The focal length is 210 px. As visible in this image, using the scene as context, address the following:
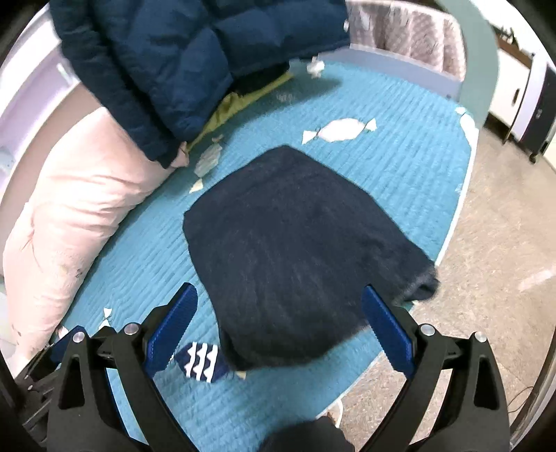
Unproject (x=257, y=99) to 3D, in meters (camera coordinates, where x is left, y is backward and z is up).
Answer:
(0.061, -0.577, 0.392)

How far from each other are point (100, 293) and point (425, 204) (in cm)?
70.7

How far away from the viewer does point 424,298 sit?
0.681 ft

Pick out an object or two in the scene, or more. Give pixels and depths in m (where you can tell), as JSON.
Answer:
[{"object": "pink pillow", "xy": [76, 216]}, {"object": "folded dark garment", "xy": [292, 250], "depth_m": 0.274}, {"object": "navy puffer jacket", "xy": [167, 52]}, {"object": "teal quilt", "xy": [400, 156], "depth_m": 0.335}]

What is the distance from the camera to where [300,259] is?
0.870 feet

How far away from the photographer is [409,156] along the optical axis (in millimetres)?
332

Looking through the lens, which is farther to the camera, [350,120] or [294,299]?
[350,120]

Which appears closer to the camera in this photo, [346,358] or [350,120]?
[346,358]

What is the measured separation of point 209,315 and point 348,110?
0.51m

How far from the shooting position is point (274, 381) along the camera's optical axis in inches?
8.78

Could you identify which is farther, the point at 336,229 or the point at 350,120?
the point at 350,120

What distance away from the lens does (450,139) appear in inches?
12.72

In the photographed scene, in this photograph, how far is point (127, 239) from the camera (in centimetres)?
43.2

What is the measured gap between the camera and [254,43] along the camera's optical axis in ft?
1.10

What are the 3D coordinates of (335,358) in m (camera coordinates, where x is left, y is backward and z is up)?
(-0.071, -0.220, -0.164)

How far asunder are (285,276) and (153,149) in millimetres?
317

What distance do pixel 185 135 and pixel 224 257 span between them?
227mm

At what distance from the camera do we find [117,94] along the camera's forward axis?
0.22m
